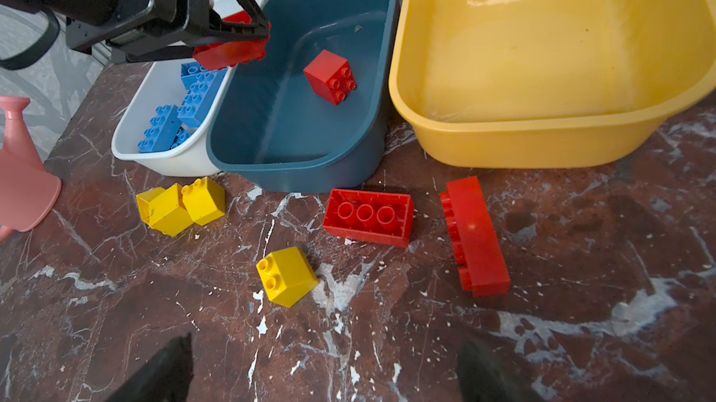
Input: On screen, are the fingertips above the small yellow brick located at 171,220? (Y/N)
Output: N.
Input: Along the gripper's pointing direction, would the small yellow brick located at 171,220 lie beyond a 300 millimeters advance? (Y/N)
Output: N
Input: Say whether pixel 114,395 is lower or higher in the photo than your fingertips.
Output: Pixel 114,395 is lower in the photo.
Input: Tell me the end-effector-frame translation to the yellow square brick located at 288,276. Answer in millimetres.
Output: Move the gripper 26 millimeters to the left, 75 millimeters down and 110 millimeters forward.
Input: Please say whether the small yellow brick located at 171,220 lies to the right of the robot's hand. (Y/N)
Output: N
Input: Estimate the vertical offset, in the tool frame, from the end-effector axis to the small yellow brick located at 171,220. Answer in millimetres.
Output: The gripper's vertical error to the small yellow brick located at 171,220, expressed in its own frame, is 92 millimeters down.
